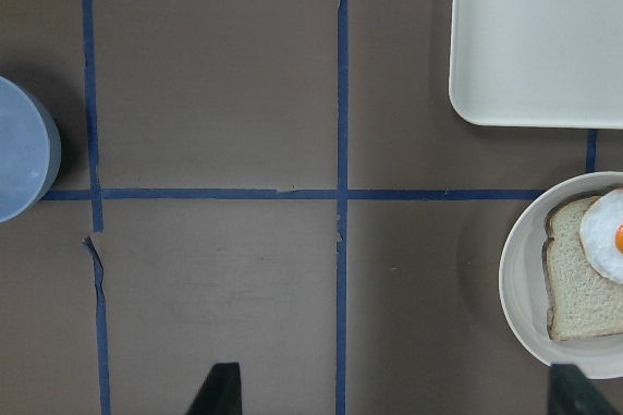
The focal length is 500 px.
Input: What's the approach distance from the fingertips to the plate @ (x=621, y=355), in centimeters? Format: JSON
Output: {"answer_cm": 31.7}
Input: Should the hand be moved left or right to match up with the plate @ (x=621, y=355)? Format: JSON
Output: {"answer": "right"}
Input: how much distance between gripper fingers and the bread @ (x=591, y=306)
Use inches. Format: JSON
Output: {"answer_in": 15.4}
